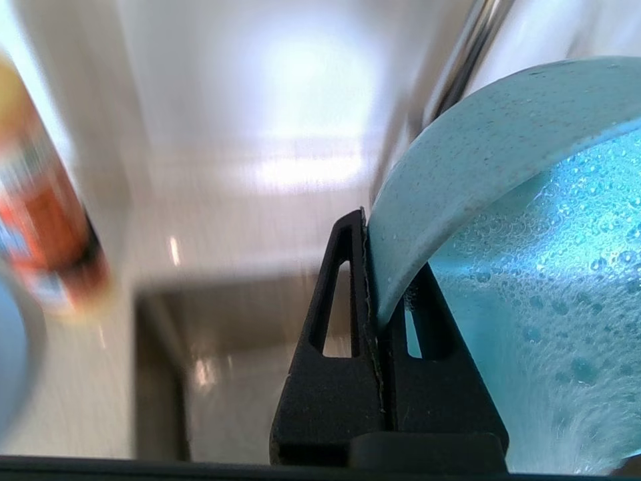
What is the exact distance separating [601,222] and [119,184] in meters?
0.388

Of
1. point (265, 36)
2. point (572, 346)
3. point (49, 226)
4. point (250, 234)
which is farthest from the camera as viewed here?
point (250, 234)

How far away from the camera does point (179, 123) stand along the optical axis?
380 millimetres

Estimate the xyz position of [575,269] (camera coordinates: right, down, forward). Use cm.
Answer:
(8.9, 1.0, 15.0)

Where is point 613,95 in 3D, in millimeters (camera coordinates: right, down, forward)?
(53, -26, 78)

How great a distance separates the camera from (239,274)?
1.302ft

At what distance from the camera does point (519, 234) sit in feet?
0.493

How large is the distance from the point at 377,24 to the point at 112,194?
10.91 inches

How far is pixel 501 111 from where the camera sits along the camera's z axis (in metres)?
0.089

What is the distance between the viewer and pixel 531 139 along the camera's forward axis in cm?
7.7

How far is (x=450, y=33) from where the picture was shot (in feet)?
1.203

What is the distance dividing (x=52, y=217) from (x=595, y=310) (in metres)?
0.271

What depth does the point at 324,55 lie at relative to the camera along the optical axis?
0.358 m

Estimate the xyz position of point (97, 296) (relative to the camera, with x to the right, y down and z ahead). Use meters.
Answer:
(-0.170, 0.043, 0.335)

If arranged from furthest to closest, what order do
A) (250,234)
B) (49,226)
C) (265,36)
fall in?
(250,234)
(265,36)
(49,226)

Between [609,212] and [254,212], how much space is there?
330 millimetres

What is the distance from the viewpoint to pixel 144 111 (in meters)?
0.360

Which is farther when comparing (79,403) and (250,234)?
(250,234)

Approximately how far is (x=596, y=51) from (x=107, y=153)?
1.532ft

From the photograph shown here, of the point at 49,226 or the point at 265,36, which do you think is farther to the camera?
the point at 265,36

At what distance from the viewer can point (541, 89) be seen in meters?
0.089

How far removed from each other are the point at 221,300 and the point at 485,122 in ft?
1.208

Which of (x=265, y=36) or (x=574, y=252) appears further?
(x=265, y=36)
